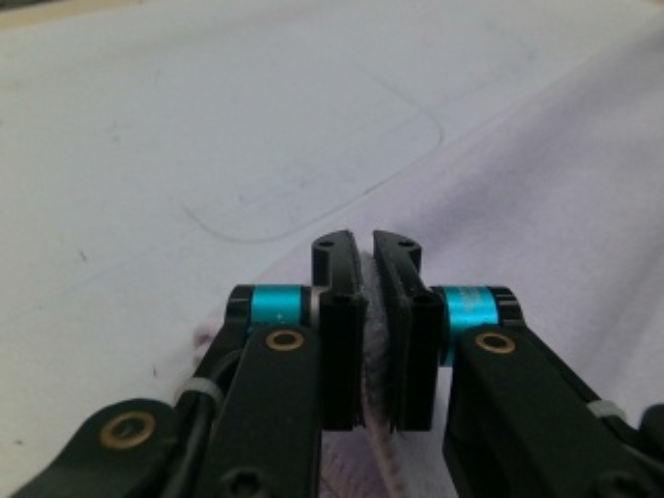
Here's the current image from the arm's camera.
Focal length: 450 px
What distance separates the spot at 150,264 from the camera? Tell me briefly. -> Roughly 16.5 centimeters.
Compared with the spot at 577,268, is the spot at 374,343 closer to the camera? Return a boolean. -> true
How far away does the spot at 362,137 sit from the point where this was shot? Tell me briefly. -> I'd estimate 23.3 centimeters.
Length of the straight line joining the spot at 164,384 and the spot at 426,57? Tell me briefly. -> The distance is about 26.2 centimeters.
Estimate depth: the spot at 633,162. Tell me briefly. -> About 23.6 centimeters from the camera.
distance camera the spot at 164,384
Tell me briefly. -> About 13.7 centimeters.
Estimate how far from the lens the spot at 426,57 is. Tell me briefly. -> 30.1 centimeters or so.
